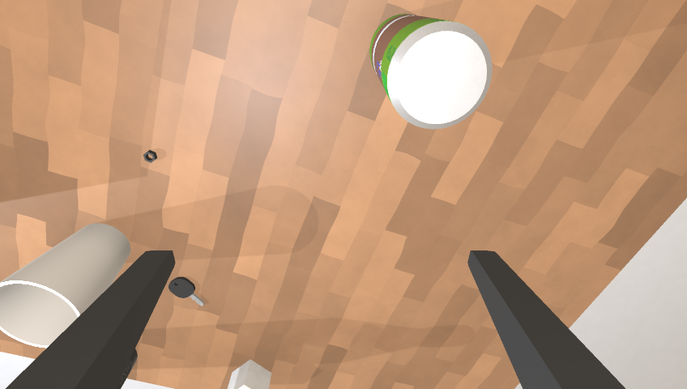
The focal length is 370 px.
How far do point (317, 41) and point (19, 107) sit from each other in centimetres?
26.8

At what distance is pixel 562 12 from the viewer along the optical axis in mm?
290

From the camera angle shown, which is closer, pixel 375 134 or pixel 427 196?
pixel 375 134

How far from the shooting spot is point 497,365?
482mm

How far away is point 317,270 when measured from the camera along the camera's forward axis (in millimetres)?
407

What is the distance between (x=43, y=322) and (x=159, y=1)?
0.296 meters

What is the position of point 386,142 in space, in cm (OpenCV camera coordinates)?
(4.0, -4.8, 33.9)

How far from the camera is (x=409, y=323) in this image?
1.463 ft

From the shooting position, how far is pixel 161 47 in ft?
0.984

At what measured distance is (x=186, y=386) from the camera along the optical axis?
497 millimetres

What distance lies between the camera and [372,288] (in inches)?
16.52

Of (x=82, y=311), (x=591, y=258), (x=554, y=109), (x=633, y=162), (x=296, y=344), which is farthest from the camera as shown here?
(x=296, y=344)

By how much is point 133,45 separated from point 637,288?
2010 mm

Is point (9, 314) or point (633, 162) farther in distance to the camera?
point (633, 162)

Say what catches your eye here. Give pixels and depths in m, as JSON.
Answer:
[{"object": "can", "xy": [431, 69], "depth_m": 0.181}, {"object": "cup", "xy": [64, 276], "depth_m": 0.301}, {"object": "nut", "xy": [148, 158], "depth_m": 0.342}, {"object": "block", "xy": [249, 377], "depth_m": 0.454}, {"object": "key", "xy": [184, 289], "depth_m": 0.414}]

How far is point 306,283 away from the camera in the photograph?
0.415 metres

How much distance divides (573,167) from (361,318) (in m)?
0.278

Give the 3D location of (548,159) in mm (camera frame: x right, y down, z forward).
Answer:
(194, -33, 348)
